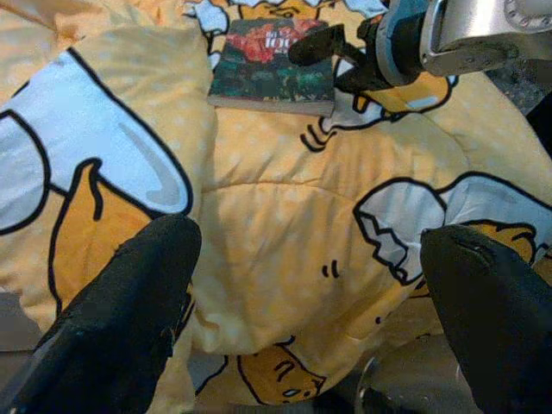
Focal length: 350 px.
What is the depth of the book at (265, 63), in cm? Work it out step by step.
Actual size ≈ 13.9 cm
Edges: (220, 60), (331, 69)
Size in pixels = √((331 - 220)² + (69 - 60)²) = 111 px
Distance = focal length × actual size / size in pixels = 350 × 13.9 / 111 = 43.8 cm
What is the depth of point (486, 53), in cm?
24.5
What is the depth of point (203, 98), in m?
0.376
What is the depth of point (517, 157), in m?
0.411
